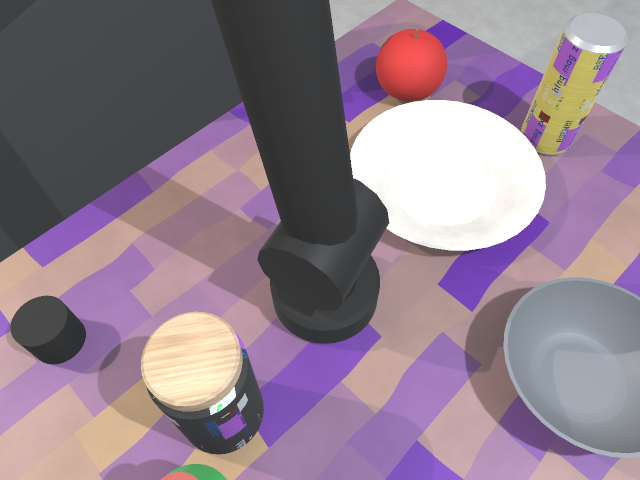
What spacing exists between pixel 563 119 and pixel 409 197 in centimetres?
16.3

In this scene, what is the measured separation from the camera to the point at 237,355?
0.320 meters

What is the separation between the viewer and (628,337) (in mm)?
437

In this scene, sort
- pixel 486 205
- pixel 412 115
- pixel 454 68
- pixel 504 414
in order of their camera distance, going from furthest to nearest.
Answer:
pixel 454 68 > pixel 412 115 > pixel 486 205 > pixel 504 414

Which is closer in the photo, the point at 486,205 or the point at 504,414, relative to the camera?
the point at 504,414

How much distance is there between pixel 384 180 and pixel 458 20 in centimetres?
163.8

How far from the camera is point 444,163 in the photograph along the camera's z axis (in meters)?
0.554

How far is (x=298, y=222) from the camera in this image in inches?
13.62

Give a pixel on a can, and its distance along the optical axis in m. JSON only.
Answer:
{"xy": [573, 81], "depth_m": 0.482}

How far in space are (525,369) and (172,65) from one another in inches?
29.92

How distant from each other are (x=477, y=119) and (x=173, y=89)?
0.595m

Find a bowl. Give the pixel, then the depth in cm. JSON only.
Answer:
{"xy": [579, 362], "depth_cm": 43.9}

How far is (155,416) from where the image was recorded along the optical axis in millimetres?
423

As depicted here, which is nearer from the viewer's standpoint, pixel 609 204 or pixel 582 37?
pixel 582 37

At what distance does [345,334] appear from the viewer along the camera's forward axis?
0.441 meters

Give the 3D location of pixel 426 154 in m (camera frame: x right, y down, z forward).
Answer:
(0.110, -0.088, 0.561)

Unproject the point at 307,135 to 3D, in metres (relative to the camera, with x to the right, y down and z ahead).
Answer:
(-0.007, -0.055, 0.286)

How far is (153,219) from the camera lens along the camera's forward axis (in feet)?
1.724

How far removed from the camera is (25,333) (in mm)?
420
